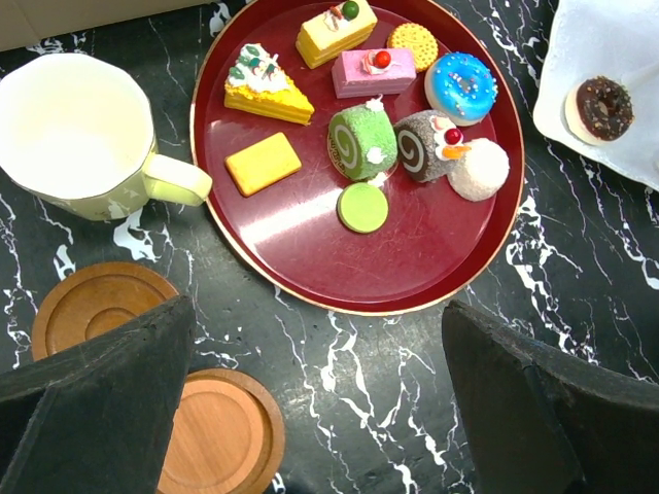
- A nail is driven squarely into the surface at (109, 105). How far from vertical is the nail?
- 1°
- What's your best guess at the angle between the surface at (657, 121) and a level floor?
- 3°
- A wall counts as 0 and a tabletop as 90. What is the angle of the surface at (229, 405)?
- 85°
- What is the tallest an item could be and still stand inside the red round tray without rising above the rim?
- 2.1 cm
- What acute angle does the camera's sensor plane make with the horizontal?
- 17°
